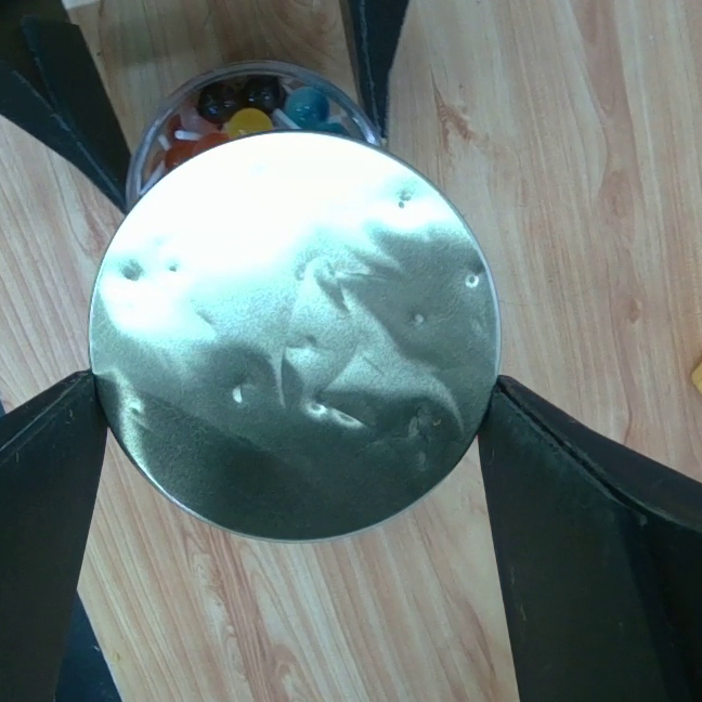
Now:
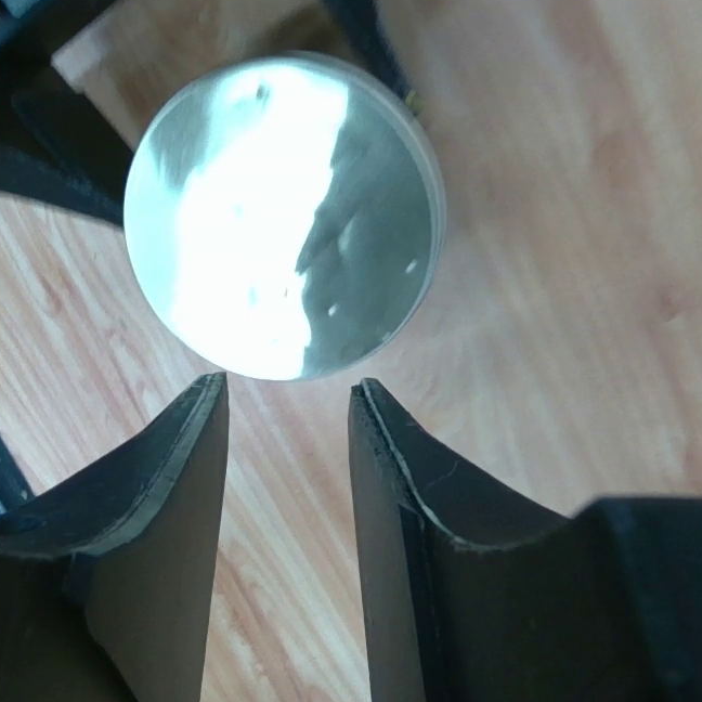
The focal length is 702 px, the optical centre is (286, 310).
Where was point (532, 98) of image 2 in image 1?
[568, 132]
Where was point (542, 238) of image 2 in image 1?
[555, 245]
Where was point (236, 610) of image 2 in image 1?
[219, 570]
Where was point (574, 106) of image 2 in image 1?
[597, 145]
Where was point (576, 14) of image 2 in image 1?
[610, 75]
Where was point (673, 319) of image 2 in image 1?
[634, 322]
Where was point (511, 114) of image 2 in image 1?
[551, 141]
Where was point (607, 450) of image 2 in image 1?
hidden
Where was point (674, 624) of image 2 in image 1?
on the gripper
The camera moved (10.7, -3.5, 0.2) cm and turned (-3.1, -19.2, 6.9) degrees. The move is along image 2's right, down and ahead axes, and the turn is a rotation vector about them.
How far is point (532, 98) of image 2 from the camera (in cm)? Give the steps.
Match in image 1: (568, 132)
Lens distortion: small
With the camera's turn undone = (568, 132) rotated by (3.1, 19.2, -6.9) degrees = (872, -12)
Disparity in x = 872 - 532 = 340 px
Pixels from centre = 872 - 286 = 586 px
Depth = (focal length · move right - pixels from centre · move ahead) / disparity = (702 · 10.7 - 586 · 0.2) / 340 = (7511.4 - 117.2) / 340 = 7394.2 / 340 = 21.7 cm
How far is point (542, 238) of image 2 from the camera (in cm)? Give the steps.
Match in image 1: (555, 245)
Lens distortion: small
With the camera's turn undone = (555, 245) rotated by (3.1, 19.2, -6.9) degrees = (866, 132)
Disparity in x = 866 - 542 = 324 px
Pixels from centre = 866 - 286 = 580 px
Depth = (focal length · move right - pixels from centre · move ahead) / disparity = (702 · 10.7 - 580 · 0.2) / 324 = (7511.4 - 116) / 324 = 7395.4 / 324 = 22.8 cm
